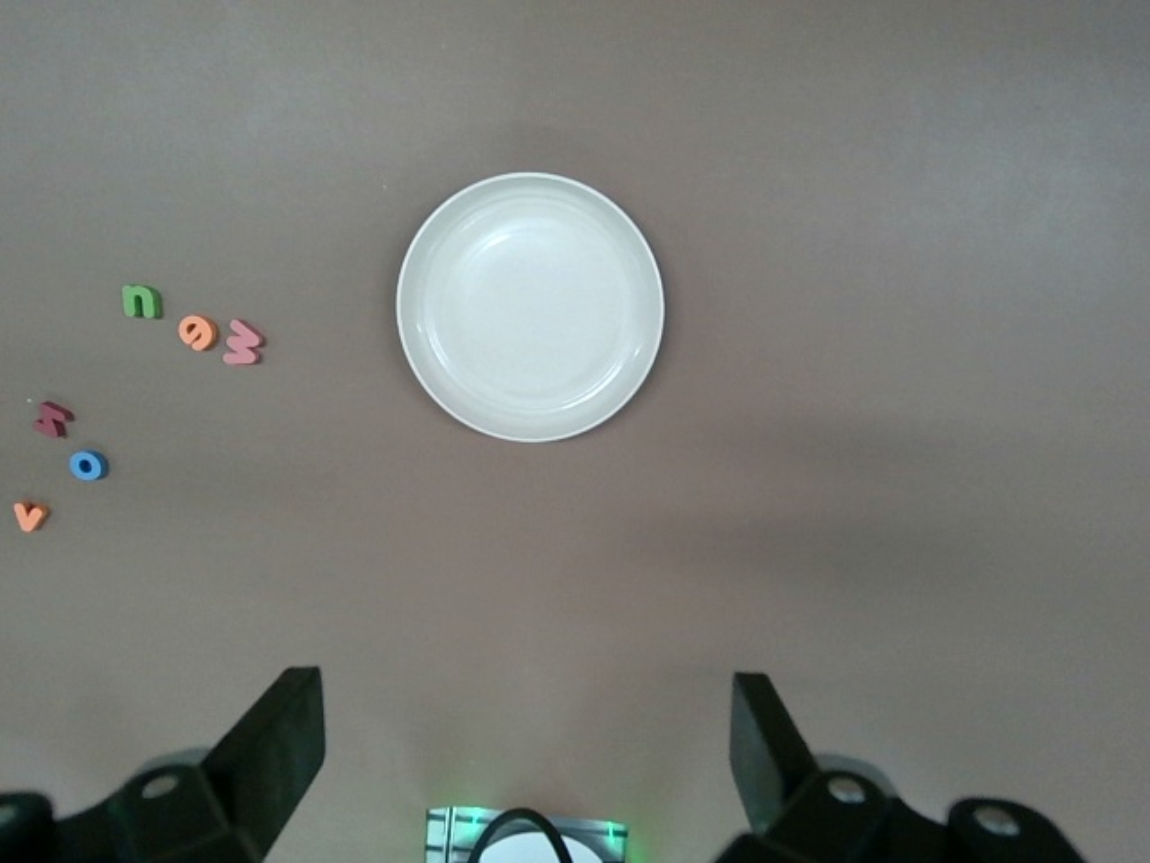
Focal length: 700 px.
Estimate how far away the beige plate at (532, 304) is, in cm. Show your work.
Real size ≈ 20.0 cm
Opposite edges: (530, 173), (530, 441)
Apparent size = 441 − 173 = 268 px
Depth = focal length × real size ÷ apparent size = 700 × 20.0 ÷ 268 = 52.2 cm
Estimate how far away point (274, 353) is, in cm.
54.9
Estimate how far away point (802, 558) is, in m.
0.597
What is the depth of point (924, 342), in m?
0.547
